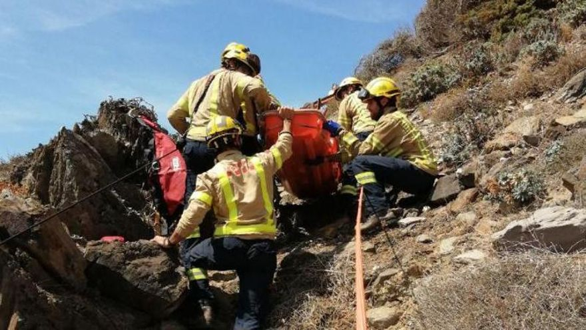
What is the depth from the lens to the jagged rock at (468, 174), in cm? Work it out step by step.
Opposite edges: (468, 163), (468, 188)
True span parallel to the image plane ≈ 24.5 cm
Span in pixels = 188 − 163 = 25 px
Focal length ≈ 620 px
Depth = focal length × true span / span in pixels = 620 × 24.5 / 25 = 607.6 cm
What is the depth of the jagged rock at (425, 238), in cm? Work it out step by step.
Opposite edges: (415, 238), (432, 238)
True span parallel to the image plane ≈ 14.4 cm
Span in pixels = 432 − 415 = 17 px
Depth = focal length × true span / span in pixels = 620 × 14.4 / 17 = 525.2 cm
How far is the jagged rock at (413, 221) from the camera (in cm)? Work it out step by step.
Opposite edges: (398, 224), (424, 217)
True span parallel to the image plane ≈ 24.6 cm
Span in pixels = √((424 − 398)² + (224 − 217)²) = 27 px
Depth = focal length × true span / span in pixels = 620 × 24.6 / 27 = 564.9 cm
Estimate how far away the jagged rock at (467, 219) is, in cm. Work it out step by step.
Opposite edges: (456, 218), (478, 218)
True span parallel to the image plane ≈ 18.6 cm
Span in pixels = 478 − 456 = 22 px
Depth = focal length × true span / span in pixels = 620 × 18.6 / 22 = 524.2 cm
